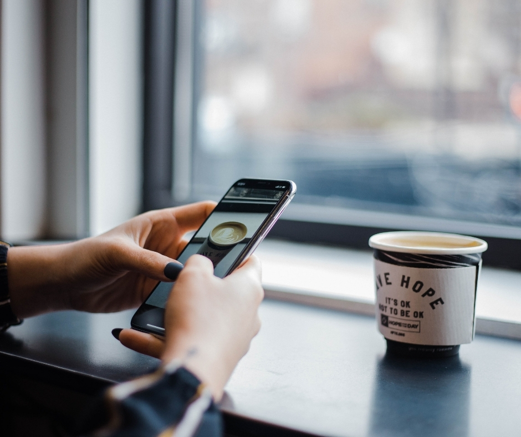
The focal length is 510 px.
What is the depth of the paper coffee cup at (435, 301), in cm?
52.6
